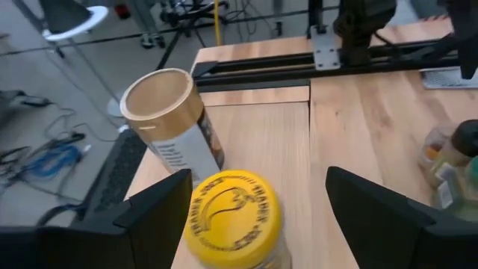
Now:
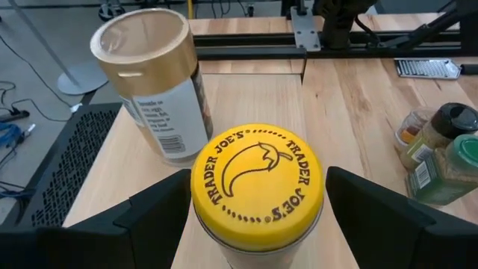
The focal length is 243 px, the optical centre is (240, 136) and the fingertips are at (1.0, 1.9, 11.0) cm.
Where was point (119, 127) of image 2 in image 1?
[149, 157]
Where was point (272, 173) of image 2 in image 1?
[238, 212]
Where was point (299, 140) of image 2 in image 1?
[266, 186]
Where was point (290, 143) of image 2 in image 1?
[256, 187]
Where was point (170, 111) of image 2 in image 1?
[182, 151]
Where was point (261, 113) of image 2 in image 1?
[270, 141]
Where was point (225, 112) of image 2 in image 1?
[237, 141]
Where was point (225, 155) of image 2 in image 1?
[207, 197]
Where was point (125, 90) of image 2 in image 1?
[146, 137]
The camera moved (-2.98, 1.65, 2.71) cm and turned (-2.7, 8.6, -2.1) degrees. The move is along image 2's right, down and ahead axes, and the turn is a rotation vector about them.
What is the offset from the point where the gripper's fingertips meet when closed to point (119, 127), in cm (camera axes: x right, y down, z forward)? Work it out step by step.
Match in image 1: (149, 157)
Lens distortion: small
Corrected for the turn = (149, 157) rotated by (2.7, -8.6, 2.1) degrees = (104, 142)
Shift in x = 104 − 119 = -15 px
Pixels from centre = 104 − 240 = -136 px
Depth = (focal length × move right − pixels from centre × move ahead) / shift = (243 × (-2.98) − (-136) × 2.71) / (-15) = (-724.14 − (-368.56)) / (-15) = -355.58 / (-15) = 23.7 cm
Right of the camera = (x − centre x) × depth / focal length = (119 − 240) × 23.7 / 243 = -11.8 cm
Down from the camera = (y − centre y) × depth / focal length = (127 − 136) × 23.7 / 243 = -0.9 cm
From the fingertips = (right, down, depth) − fingertips = (-11.8, -0.9, 23.7) − (1.0, 1.9, 11.0) = (-12.8, -2.8, 12.7) cm
Between the fingers? no
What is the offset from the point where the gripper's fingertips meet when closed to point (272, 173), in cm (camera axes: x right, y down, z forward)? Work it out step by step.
Match in image 1: (238, 212)
Lens distortion: small
Corrected for the turn = (238, 212) rotated by (2.7, -8.6, 2.1) degrees = (199, 200)
Shift in x = 199 − 272 = -73 px
Pixels from centre = 199 − 240 = -41 px
Depth = (focal length × move right − pixels from centre × move ahead) / shift = (243 × (-2.98) − (-41) × 2.71) / (-73) = (-724.14 − (-111.11)) / (-73) = -613.03 / (-73) = 8.4 cm
Right of the camera = (x − centre x) × depth / focal length = (272 − 240) × 8.4 / 243 = 1.1 cm
Down from the camera = (y − centre y) × depth / focal length = (173 − 136) × 8.4 / 243 = 1.3 cm
From the fingertips = (right, down, depth) − fingertips = (1.1, 1.3, 8.4) − (1.0, 1.9, 11.0) = (0.1, -0.6, -2.6) cm
Between the fingers? maybe
